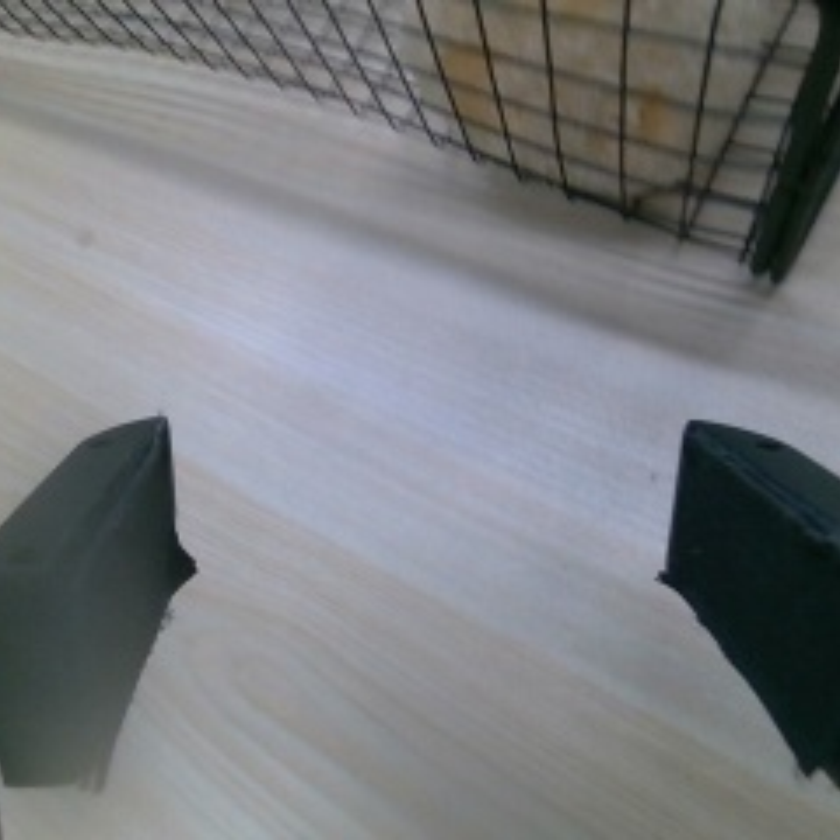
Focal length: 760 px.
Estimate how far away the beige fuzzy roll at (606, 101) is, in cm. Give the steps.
Actual size ≈ 7.7 cm
Edges: (425, 101), (743, 101)
Apparent size = 743 - 425 = 318 px
Depth = focal length · actual size / apparent size = 760 · 7.7 / 318 = 18.4 cm
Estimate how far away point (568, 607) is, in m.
0.15
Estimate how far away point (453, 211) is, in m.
0.19
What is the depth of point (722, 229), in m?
0.17
